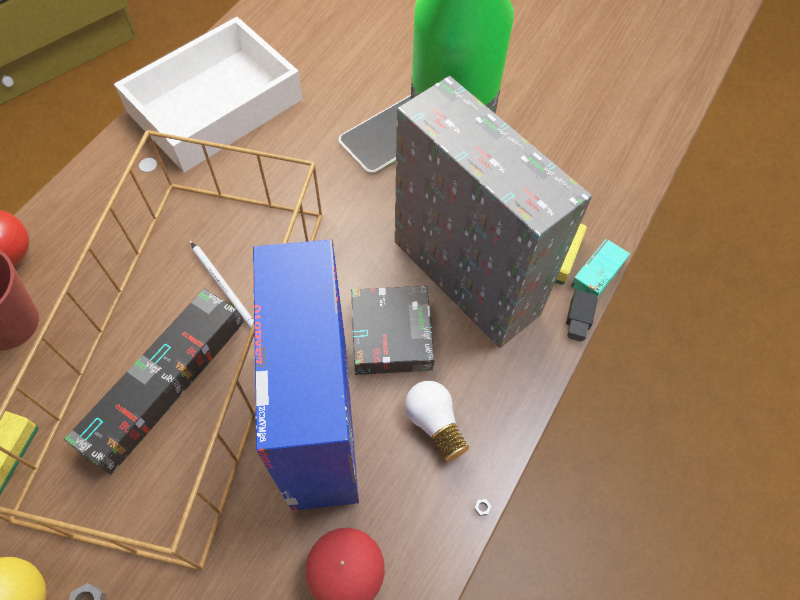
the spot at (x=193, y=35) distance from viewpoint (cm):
216.7
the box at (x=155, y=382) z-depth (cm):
65.0
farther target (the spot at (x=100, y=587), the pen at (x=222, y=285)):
pen at (x=222, y=285)
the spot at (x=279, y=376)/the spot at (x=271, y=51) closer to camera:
spot at (x=279, y=376)
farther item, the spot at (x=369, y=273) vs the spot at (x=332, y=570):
spot at (x=369, y=273)
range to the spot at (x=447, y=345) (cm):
71.1
